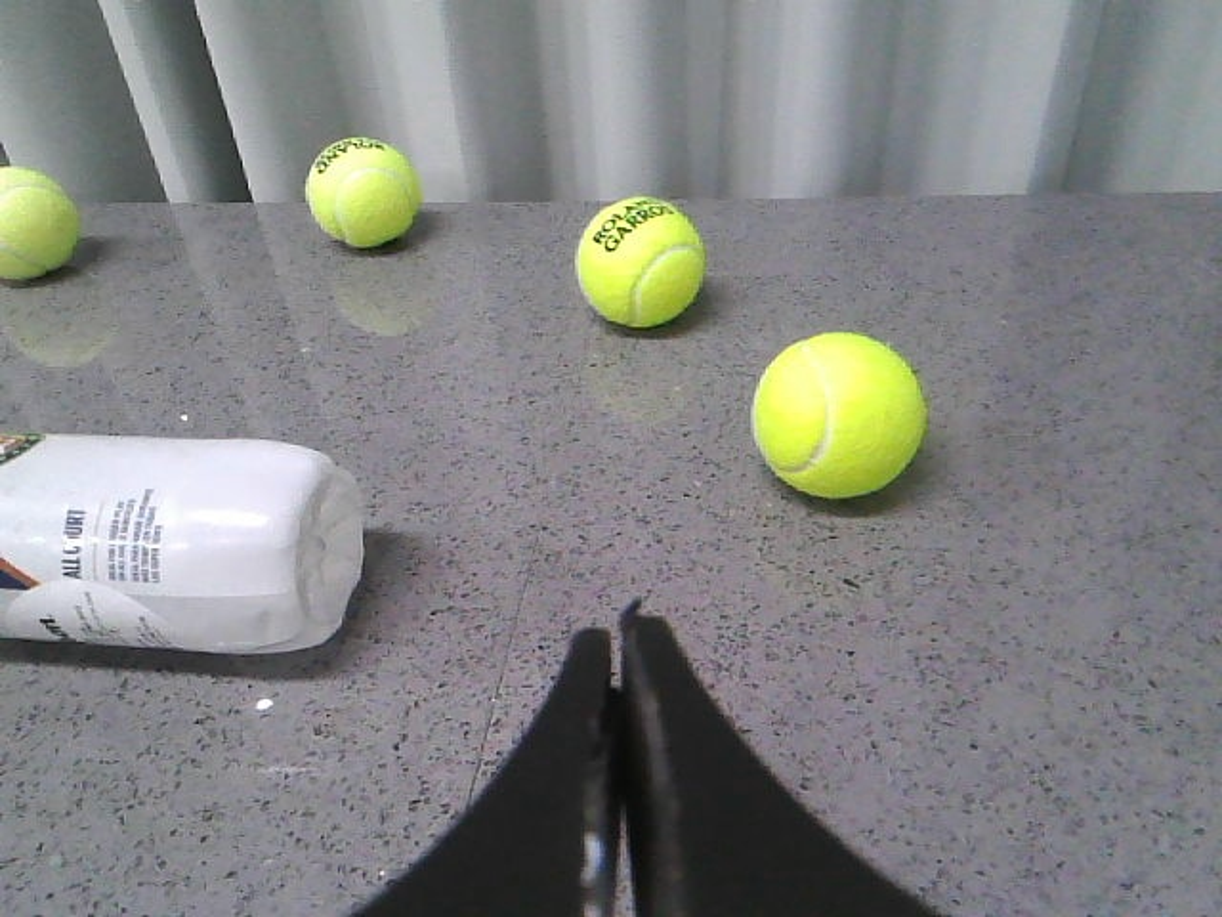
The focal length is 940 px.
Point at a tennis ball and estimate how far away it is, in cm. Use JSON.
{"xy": [837, 411], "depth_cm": 35.0}
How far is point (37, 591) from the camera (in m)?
0.308
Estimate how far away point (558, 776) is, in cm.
7.9
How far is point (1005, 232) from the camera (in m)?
0.575
